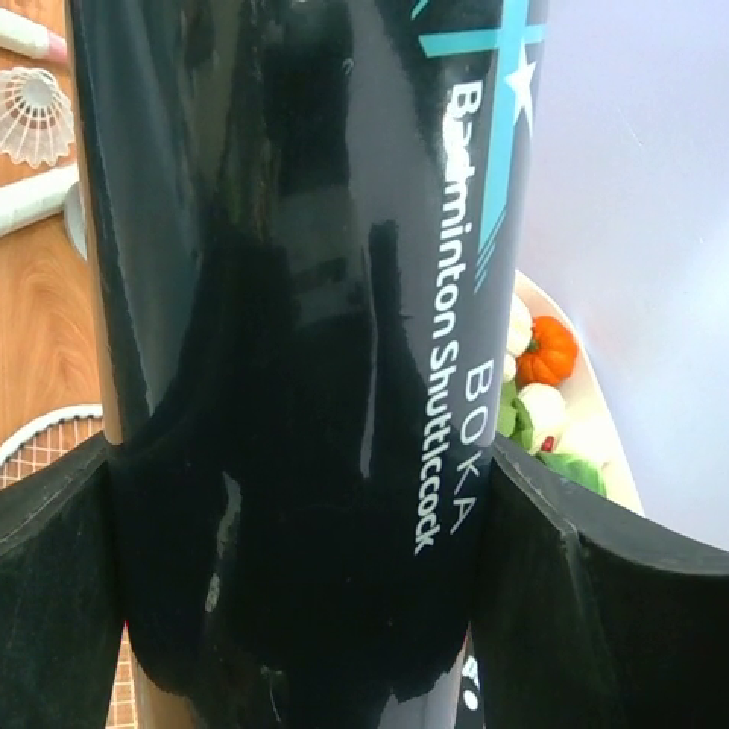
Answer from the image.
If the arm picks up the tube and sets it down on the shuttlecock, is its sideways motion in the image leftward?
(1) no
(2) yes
2
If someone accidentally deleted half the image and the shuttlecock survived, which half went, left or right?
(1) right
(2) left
1
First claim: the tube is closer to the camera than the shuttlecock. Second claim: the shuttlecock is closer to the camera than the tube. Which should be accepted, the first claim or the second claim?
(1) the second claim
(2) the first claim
2
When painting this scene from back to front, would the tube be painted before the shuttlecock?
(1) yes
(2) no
2
